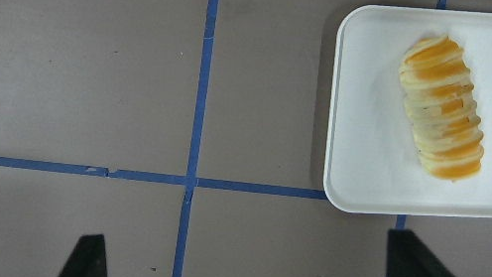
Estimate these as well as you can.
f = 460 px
1. How much space is there between your fingertips and the bread at 439,102? Use cm.
36.5cm
2. Estimate how much forward motion is left before the fingertips draw level with the plate at 373,172. Use cm.
33.1cm
3. What side-to-side motion aligns the claw with the plate at 373,172? Use cm.
right 16.4cm
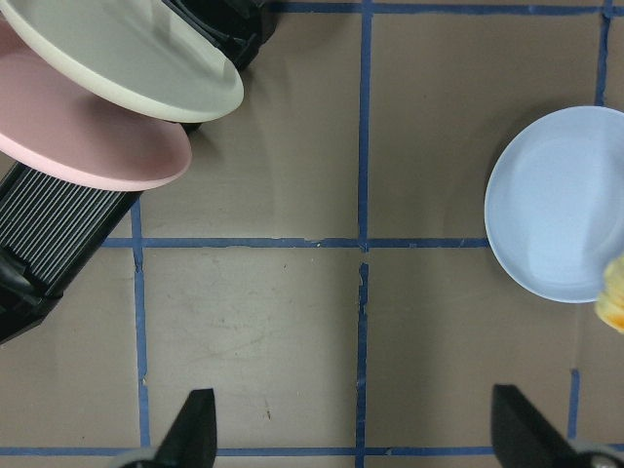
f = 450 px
4. How much space is there between your fingertips and the plate at 556,185? Use cm.
41.3cm
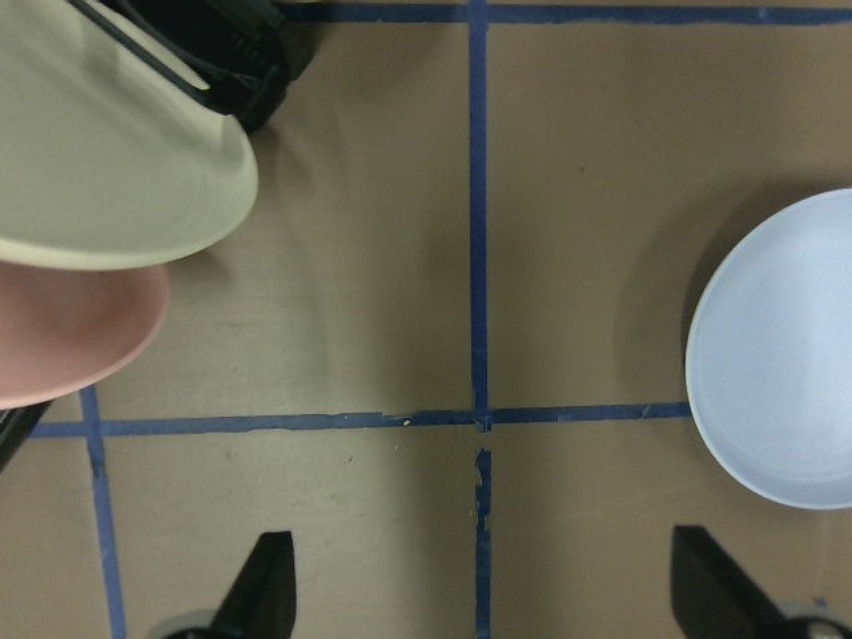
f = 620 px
5. How much space is there between your fingertips and the plate at 770,332? Use cm.
30.9cm
